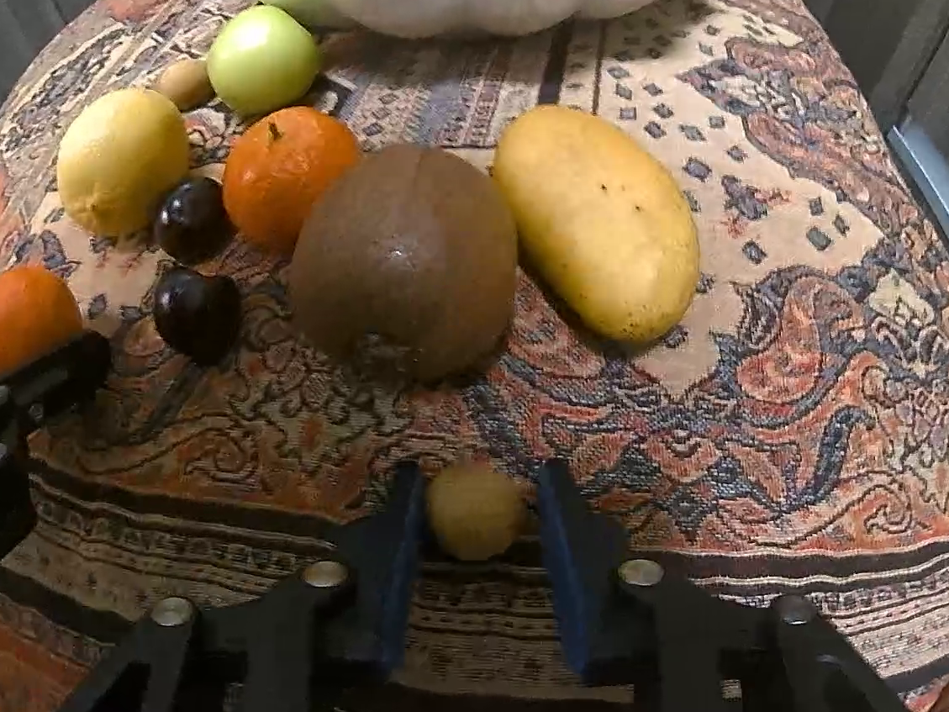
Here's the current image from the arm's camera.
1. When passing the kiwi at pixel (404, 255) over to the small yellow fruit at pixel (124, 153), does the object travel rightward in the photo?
No
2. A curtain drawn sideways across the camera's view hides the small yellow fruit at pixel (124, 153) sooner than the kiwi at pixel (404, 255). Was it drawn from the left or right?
Left
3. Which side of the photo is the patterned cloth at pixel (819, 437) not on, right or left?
Left
